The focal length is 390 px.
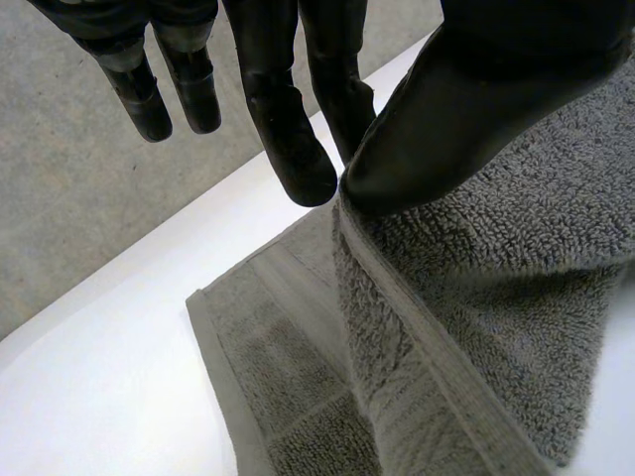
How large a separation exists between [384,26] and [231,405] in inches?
31.03

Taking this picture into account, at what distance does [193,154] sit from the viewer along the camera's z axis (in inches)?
26.54

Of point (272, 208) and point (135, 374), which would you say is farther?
point (272, 208)

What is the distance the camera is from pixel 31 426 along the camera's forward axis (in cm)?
32.6

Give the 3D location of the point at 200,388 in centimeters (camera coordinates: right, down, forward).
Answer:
(-7.9, 9.9, 26.1)

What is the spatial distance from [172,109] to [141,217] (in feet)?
0.617

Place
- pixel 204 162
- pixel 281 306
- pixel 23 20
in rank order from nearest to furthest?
pixel 281 306, pixel 23 20, pixel 204 162

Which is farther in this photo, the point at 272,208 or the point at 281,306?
the point at 272,208

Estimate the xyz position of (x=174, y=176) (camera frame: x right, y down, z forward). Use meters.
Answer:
(-0.248, -0.112, 0.667)

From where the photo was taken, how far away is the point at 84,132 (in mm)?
591

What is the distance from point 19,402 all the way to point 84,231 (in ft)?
1.030

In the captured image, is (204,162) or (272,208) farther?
(204,162)

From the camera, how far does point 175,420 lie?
0.250 meters

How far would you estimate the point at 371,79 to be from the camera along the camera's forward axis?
751mm

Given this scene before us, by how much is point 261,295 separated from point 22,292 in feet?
1.687

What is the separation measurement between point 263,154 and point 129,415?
1.680ft

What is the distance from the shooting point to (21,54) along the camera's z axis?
1.750 ft

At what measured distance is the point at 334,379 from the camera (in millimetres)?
212

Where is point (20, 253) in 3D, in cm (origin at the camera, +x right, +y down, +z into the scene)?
(-45.7, 1.9, 59.2)

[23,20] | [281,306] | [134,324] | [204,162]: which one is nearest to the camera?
[281,306]

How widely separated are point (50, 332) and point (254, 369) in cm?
39.0

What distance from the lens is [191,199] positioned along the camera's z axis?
689 mm

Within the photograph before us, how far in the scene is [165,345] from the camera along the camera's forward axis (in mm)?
326
